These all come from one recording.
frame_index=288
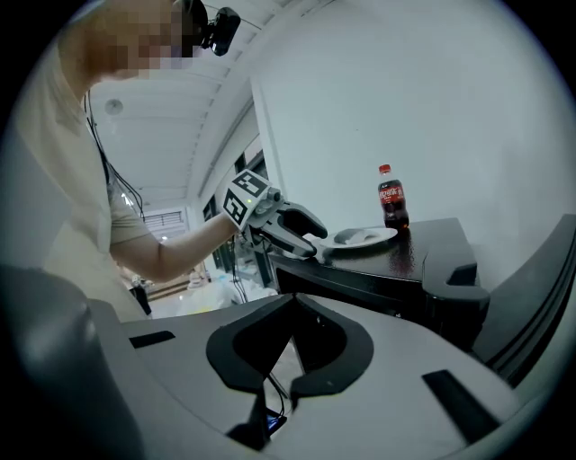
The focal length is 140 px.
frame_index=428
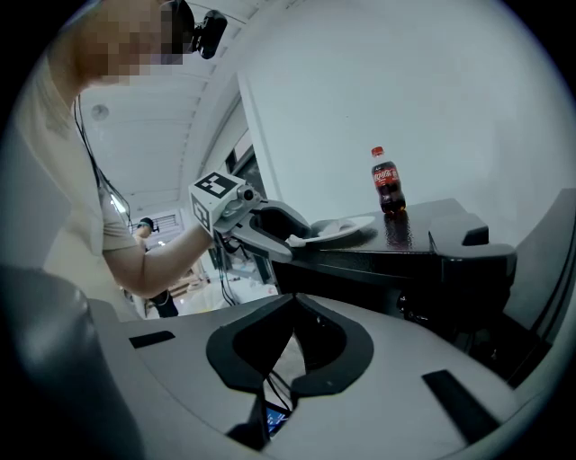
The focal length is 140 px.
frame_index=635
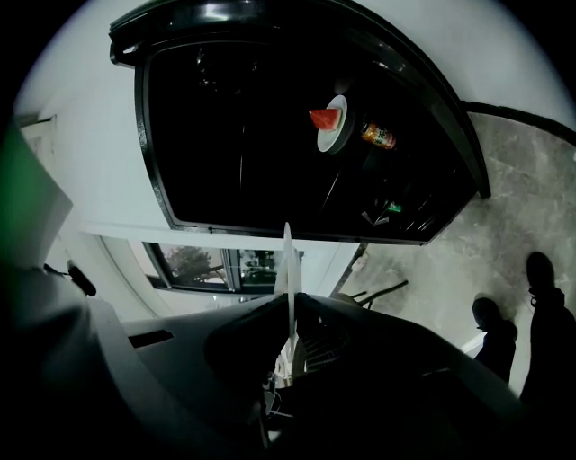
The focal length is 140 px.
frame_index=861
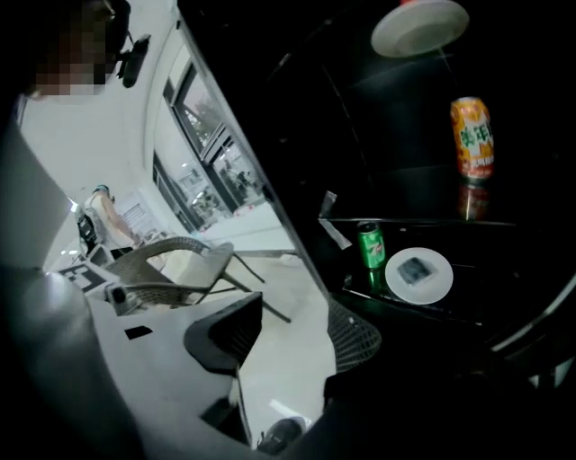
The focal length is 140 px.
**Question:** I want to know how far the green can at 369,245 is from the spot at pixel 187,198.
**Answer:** The vector from the green can at 369,245 to the spot at pixel 187,198 has a length of 2.585 m.

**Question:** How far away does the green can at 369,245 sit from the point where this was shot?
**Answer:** In camera coordinates, the green can at 369,245 has a depth of 0.272 m.

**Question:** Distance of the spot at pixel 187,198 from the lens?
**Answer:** The spot at pixel 187,198 is at a depth of 1.887 m.

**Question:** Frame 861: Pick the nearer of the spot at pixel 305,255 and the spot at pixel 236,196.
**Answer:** Of the spot at pixel 305,255 and the spot at pixel 236,196, the one in front from the camera's view is the spot at pixel 305,255.

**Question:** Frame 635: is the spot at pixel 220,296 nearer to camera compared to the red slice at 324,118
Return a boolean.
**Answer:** False

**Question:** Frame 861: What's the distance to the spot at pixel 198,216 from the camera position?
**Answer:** The estimated depth of the spot at pixel 198,216 from the camera is 2.126 m.

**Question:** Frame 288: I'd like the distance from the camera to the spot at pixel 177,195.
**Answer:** The spot at pixel 177,195 lies at roughly 3.269 m from the camera.

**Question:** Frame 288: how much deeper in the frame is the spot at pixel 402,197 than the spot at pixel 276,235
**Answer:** Along the optical axis, the spot at pixel 402,197 lies beyond the spot at pixel 276,235 by 0.037 m.

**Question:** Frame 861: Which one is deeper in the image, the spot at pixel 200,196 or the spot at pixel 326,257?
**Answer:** Given the spot at pixel 326,257 and the spot at pixel 200,196, the farther one from the lens is the spot at pixel 200,196.

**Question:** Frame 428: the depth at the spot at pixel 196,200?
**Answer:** The camera sees the spot at pixel 196,200 at a depth of 0.177 m.

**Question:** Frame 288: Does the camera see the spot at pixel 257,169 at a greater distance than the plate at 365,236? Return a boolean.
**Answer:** True

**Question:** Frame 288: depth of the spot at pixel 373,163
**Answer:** Measured from the camera, the spot at pixel 373,163 is 0.435 m away.

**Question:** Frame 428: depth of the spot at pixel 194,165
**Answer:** The range from the camera to the spot at pixel 194,165 is 2.098 m.

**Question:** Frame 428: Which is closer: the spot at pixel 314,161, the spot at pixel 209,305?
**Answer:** Measured from the camera, the closer of the spot at pixel 314,161 and the spot at pixel 209,305 is the spot at pixel 314,161.

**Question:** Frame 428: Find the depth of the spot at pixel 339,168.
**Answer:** The spot at pixel 339,168 has a depth from the camera of 0.508 m.

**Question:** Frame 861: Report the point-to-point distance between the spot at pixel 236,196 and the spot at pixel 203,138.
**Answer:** Taking depth into account, the spot at pixel 236,196 and the spot at pixel 203,138 are 0.674 m apart.

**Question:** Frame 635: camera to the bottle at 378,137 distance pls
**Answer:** The z-distance from the camera to the bottle at 378,137 is 0.291 m.

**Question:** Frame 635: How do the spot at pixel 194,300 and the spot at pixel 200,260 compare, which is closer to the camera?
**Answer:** Of the spot at pixel 194,300 and the spot at pixel 200,260, nearest the camera position is the spot at pixel 200,260.

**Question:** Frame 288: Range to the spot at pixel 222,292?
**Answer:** The scene depth at the spot at pixel 222,292 is 1.642 m.

